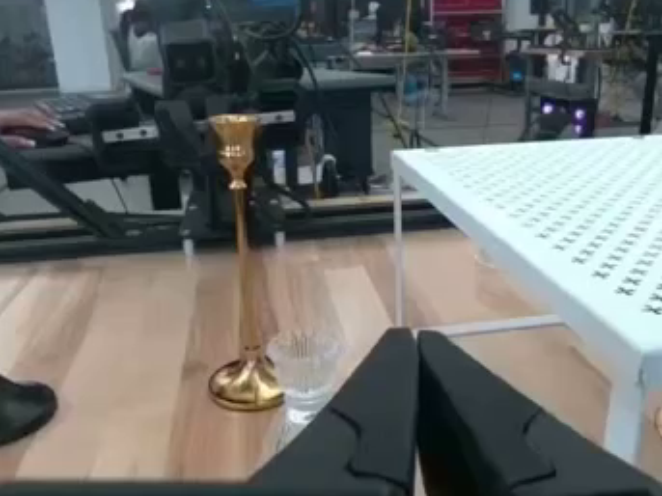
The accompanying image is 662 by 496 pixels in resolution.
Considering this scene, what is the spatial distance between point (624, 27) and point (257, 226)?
12.980 feet

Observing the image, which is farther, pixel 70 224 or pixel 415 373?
pixel 70 224

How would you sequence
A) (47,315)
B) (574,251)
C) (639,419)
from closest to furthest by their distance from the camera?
(639,419) < (574,251) < (47,315)

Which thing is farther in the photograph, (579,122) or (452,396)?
(579,122)

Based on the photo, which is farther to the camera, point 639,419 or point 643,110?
point 643,110

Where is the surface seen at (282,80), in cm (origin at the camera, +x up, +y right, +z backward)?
(15.8, -4.5, -59.4)

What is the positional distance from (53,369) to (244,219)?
0.668 ft

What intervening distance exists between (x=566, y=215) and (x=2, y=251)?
0.64m

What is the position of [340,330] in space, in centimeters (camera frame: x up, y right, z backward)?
(-6.9, 0.9, -52.6)

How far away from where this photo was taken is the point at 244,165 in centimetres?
39.5

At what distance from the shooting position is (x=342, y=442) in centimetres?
6.5

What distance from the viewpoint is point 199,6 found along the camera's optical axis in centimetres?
56.9

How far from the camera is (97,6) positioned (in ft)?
12.60

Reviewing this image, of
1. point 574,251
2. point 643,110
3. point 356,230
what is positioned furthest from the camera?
point 643,110

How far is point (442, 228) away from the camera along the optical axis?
77.2 cm

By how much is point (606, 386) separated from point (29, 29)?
421.1 cm

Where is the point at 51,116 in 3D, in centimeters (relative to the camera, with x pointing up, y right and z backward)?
(23.6, -50.2, -114.7)

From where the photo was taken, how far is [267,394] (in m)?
0.43

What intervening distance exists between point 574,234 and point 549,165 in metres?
0.14

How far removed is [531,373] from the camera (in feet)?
1.47

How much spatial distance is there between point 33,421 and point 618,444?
0.36m

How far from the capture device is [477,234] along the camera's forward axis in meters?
0.30

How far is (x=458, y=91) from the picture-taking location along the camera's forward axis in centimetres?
434.5
